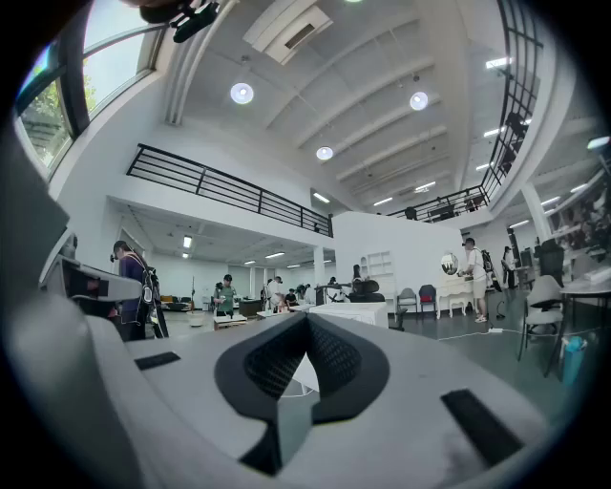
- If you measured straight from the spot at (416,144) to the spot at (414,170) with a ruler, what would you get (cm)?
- 169.2 cm
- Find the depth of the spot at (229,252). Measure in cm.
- 539.4 cm
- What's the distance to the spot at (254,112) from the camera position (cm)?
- 361.6 cm
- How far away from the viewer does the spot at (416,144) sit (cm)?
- 465.0 cm
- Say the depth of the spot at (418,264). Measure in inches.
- 133.1 in
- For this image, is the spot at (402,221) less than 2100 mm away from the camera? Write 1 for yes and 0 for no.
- 0
